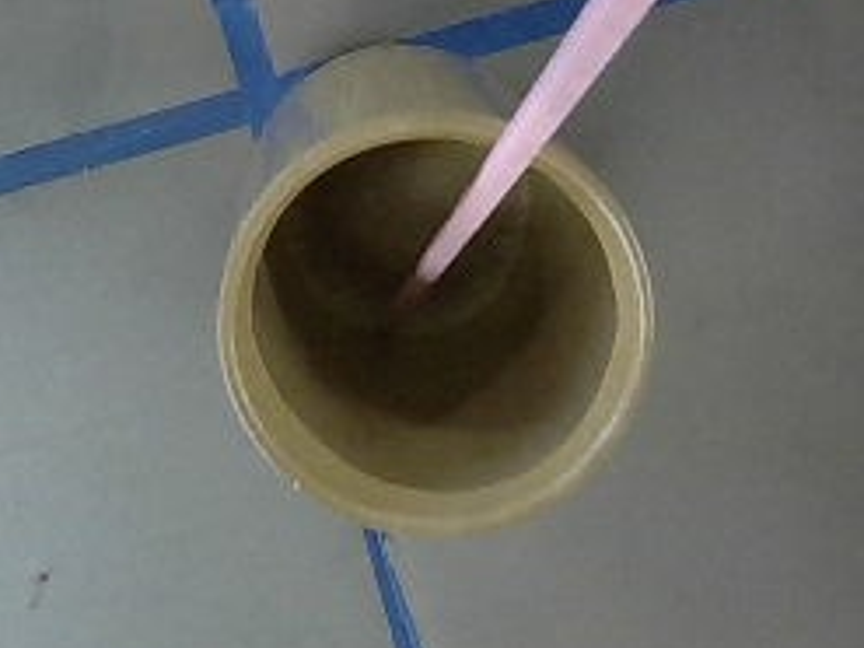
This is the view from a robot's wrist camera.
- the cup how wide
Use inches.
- ~3.3 inches.
